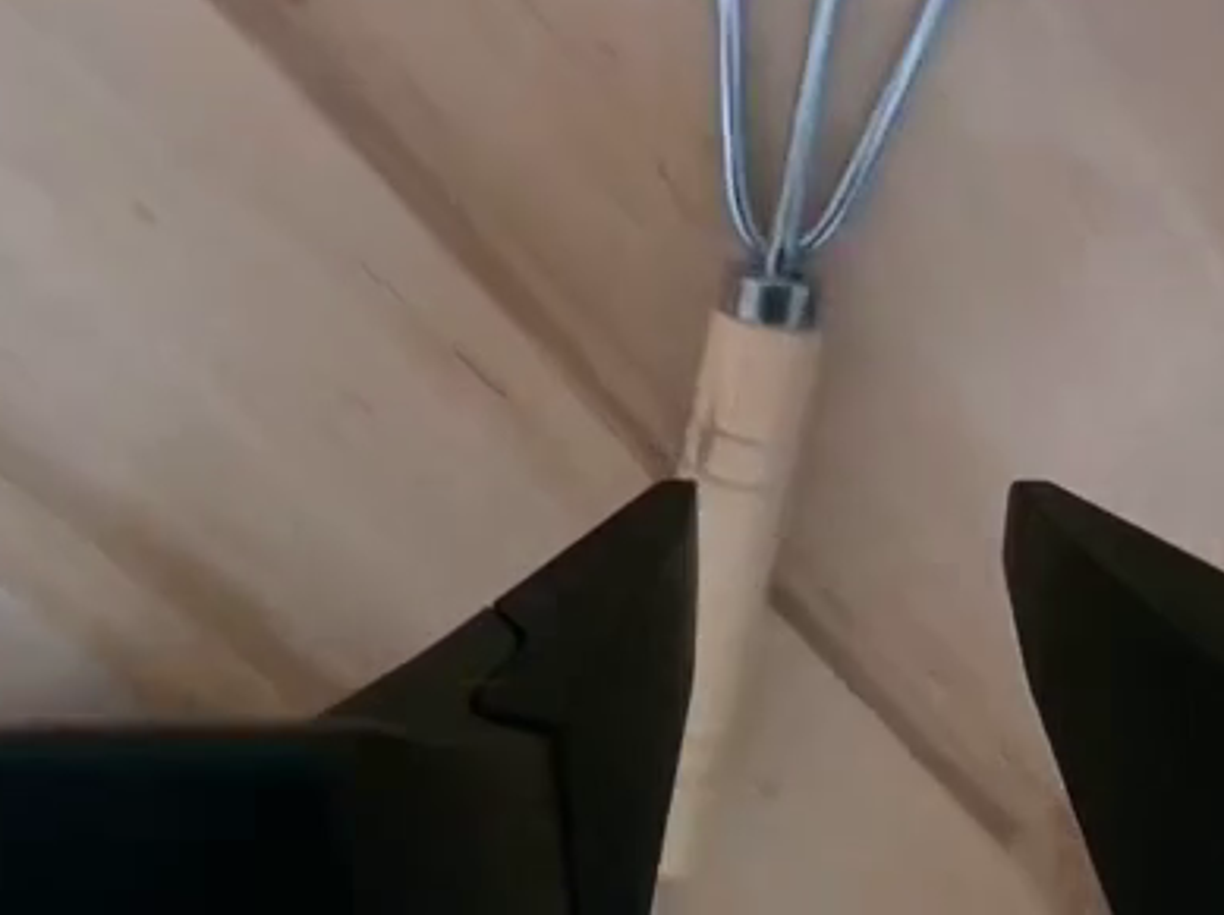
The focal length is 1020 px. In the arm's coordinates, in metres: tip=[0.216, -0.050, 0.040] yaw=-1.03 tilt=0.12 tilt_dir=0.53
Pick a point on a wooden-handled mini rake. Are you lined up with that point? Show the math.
Wooden-handled mini rake: at (763, 350)
Spot straight below the gripper: (831, 401)
Error right in the image ~ -0.011 m
Error up in the image ~ 0.011 m
Image right, in the arm's axes = (cos(yaw), sin(yaw)) = (cos(-1.03), sin(-1.03)) = (0.515, -0.857)
Image up, in the arm's axes = (-sin(yaw), cos(yaw)) = (0.857, 0.515)
Move = error right * image right + error up * image up = -0.011 * (0.515, -0.857) + 0.011 * (0.857, 0.515) = (0.004, 0.015) m
Target = tip + move = (0.216, -0.050) + (0.004, 0.015) = (0.220, -0.035) m
Length of the move = sqrt(0.004**2 + 0.015**2) = 0.016 m
Lined up (within 0.02 m)? 0.016 < 0.02, so yes
